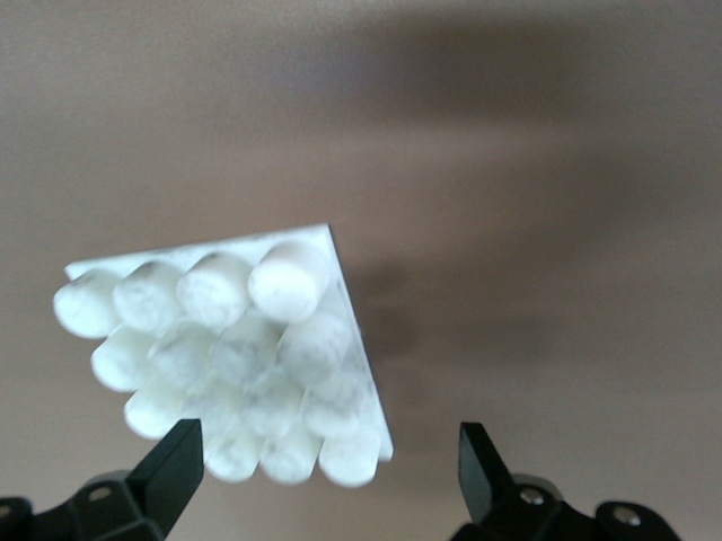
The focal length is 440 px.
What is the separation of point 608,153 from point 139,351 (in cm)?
20.3

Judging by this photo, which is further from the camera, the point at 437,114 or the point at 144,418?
the point at 144,418

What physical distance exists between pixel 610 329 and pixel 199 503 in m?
0.271

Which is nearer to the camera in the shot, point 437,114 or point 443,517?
point 437,114

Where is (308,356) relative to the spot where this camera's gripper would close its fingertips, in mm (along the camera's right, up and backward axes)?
(-12, 25, -18)

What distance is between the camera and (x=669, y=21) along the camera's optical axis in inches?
4.70

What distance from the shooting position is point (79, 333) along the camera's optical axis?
192 mm

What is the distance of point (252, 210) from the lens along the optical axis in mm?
176

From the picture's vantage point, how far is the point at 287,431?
0.206 meters

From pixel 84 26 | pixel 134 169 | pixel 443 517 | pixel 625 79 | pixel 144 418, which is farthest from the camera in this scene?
pixel 443 517

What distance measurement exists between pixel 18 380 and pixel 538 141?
0.313 metres

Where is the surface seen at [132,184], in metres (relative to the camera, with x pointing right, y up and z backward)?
(-0.096, 0.037, -0.181)

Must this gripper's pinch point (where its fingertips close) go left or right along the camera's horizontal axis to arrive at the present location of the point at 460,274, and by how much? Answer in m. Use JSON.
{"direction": "right", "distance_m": 0.049}

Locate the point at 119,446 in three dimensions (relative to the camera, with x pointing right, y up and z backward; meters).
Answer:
(-0.155, -0.111, -0.274)

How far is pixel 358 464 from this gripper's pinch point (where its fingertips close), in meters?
0.053

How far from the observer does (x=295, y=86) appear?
0.148 m

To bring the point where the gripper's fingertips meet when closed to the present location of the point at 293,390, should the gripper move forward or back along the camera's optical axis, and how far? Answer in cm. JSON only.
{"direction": "forward", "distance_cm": 3.4}

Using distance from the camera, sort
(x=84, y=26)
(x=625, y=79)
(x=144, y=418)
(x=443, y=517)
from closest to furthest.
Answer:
(x=625, y=79) → (x=84, y=26) → (x=144, y=418) → (x=443, y=517)

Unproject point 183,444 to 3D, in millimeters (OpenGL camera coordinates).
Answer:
(-56, -54, -135)

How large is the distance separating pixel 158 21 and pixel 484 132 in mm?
116

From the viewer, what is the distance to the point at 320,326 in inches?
7.09

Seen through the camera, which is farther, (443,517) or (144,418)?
(443,517)

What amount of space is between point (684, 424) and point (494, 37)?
17.2 centimetres

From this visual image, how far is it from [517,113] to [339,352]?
0.112 meters

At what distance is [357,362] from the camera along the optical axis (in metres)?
0.197

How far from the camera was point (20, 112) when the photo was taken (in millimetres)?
175

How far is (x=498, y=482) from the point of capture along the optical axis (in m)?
0.113
